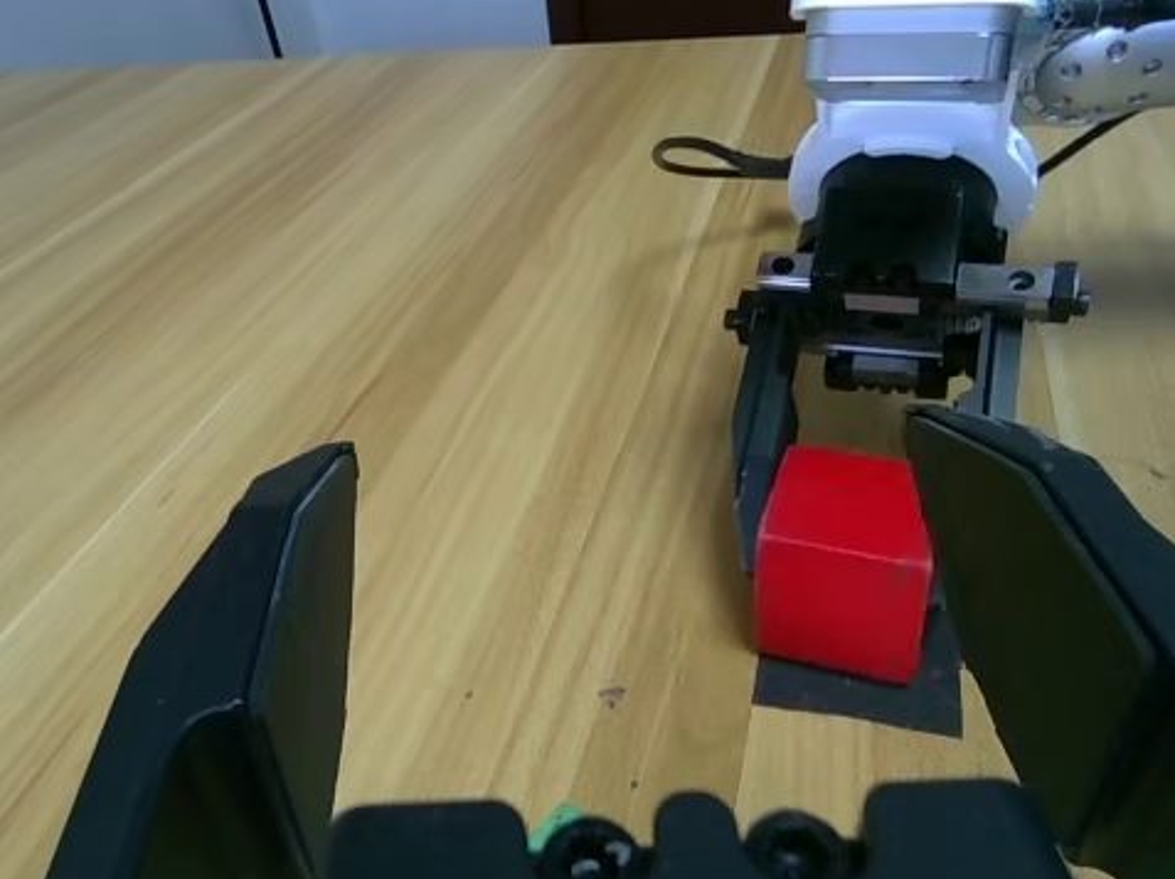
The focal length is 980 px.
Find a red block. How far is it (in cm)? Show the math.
Location: (843, 574)
Opposite edges: (829, 666), (860, 454)
Apparent span = sqrt((860 - 829)^2 + (666 - 454)^2) = 214 px
Physical span: about 5.4 cm
Depth = focal length * physical span / apparent span = 980 * 5.4 / 214 = 24.7 cm
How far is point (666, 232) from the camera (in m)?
0.457
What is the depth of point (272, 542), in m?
0.094
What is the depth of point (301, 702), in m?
0.089
